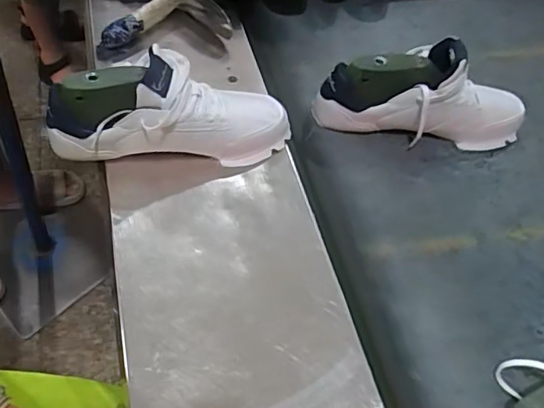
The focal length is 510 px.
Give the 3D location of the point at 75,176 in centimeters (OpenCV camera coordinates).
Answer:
(-54.8, -7.3, 133.3)

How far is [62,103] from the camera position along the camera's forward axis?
52.7cm

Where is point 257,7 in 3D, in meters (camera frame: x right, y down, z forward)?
(-0.027, -0.319, 0.815)

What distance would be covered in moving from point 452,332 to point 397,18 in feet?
1.780

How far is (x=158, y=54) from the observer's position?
52.5cm

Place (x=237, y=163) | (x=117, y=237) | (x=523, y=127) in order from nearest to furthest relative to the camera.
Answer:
(x=117, y=237) < (x=237, y=163) < (x=523, y=127)

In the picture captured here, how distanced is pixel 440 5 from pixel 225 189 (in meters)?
0.561

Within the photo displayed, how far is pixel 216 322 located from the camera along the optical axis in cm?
53.4

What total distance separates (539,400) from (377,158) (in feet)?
1.079

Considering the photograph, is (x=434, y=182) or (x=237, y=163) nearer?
(x=237, y=163)

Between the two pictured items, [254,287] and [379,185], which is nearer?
[254,287]

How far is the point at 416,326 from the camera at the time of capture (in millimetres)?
616

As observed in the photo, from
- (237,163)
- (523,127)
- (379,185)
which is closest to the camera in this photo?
(237,163)

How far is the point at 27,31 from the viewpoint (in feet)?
5.360

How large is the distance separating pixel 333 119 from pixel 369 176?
0.303ft

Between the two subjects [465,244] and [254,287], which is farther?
[465,244]

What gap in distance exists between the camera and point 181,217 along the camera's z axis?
585mm

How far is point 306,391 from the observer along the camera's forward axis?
20.24 inches

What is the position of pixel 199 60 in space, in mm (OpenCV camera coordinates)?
(-111, -216, 746)

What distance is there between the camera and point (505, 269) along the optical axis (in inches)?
26.77

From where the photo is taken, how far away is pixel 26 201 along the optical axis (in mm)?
1257

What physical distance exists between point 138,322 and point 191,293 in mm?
66

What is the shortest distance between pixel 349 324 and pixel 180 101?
0.295 metres
